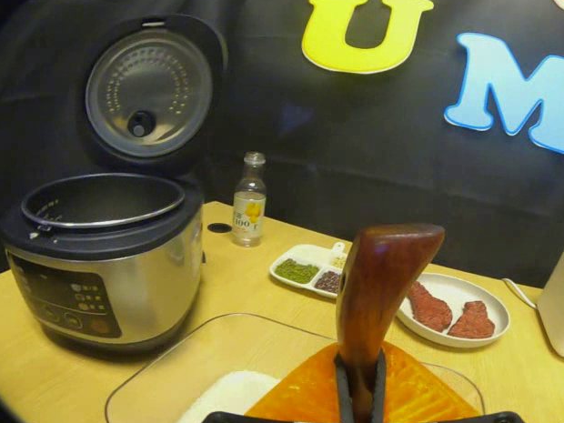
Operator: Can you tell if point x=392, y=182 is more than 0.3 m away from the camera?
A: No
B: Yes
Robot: B
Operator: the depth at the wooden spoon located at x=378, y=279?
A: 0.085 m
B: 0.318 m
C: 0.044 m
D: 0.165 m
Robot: A
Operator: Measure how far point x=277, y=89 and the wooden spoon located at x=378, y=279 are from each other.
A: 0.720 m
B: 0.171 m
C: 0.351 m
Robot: A
